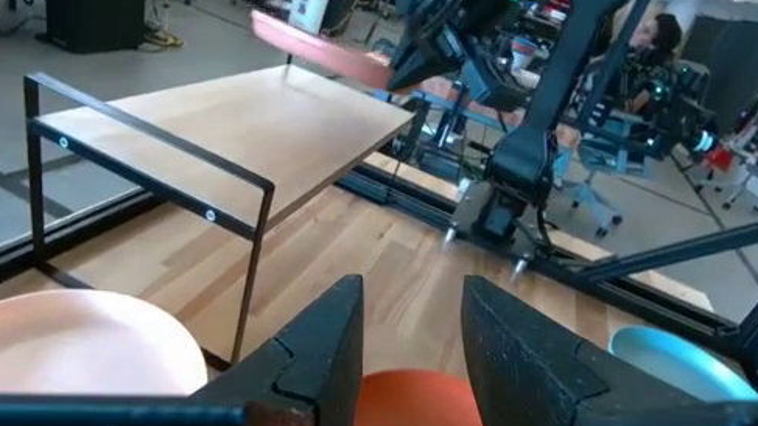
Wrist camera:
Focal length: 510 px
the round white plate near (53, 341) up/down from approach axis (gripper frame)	down by 6.7 inches
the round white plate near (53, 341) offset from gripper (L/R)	left by 10.1 inches
